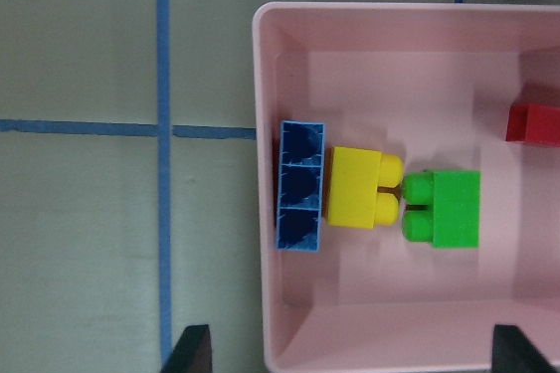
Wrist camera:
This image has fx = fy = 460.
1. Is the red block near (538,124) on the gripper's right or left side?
The red block near (538,124)? right.
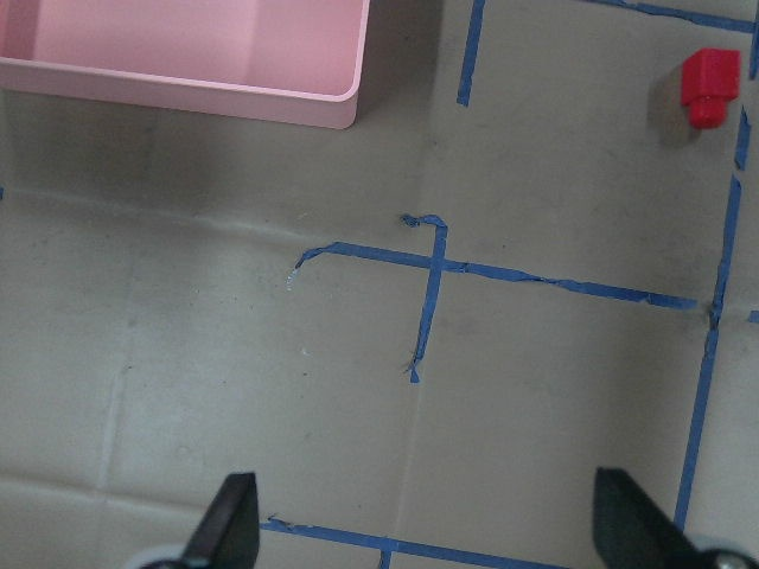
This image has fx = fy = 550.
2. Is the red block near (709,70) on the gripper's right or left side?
The red block near (709,70)? right.
